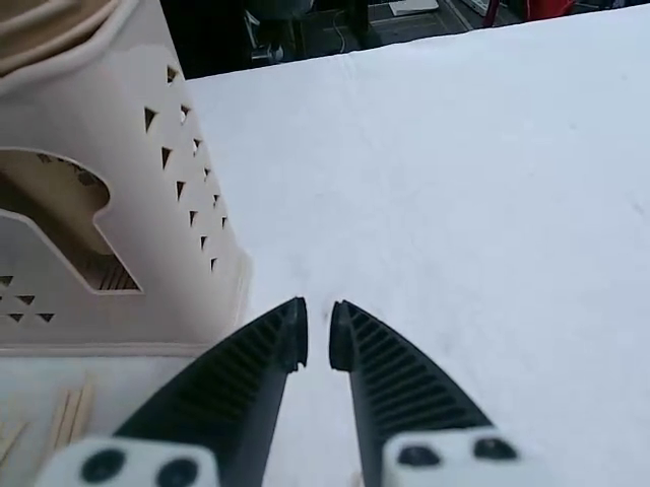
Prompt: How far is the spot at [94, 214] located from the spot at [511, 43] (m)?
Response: 0.38

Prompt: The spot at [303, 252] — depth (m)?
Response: 0.28

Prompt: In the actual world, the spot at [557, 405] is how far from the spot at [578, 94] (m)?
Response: 0.25

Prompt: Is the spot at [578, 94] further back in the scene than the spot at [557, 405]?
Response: Yes

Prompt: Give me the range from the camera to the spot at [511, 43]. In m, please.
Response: 0.41

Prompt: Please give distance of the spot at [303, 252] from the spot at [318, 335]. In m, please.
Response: 0.06

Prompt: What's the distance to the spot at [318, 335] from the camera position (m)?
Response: 0.24

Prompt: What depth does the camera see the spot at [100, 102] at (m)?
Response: 0.13

